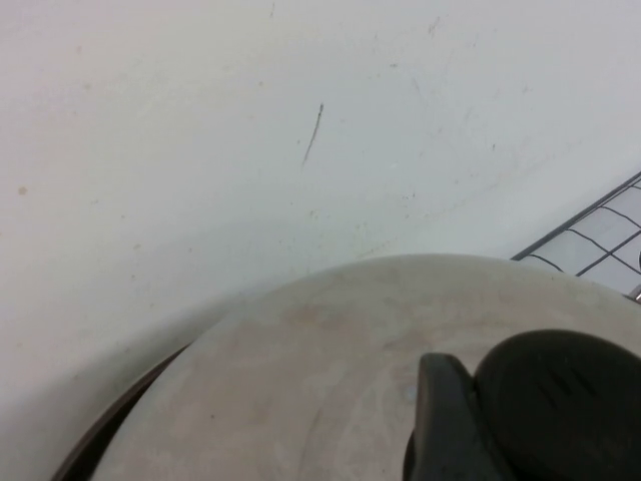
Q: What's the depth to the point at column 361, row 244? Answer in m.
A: 0.308m, roughly.
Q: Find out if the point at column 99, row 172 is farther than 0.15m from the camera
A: yes
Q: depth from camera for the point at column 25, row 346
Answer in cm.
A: Roughly 20.5cm.
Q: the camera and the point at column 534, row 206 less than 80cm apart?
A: yes
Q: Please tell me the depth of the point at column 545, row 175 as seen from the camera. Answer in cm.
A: Approximately 42.5cm.
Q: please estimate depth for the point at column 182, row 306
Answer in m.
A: The point at column 182, row 306 sits about 0.244m away.
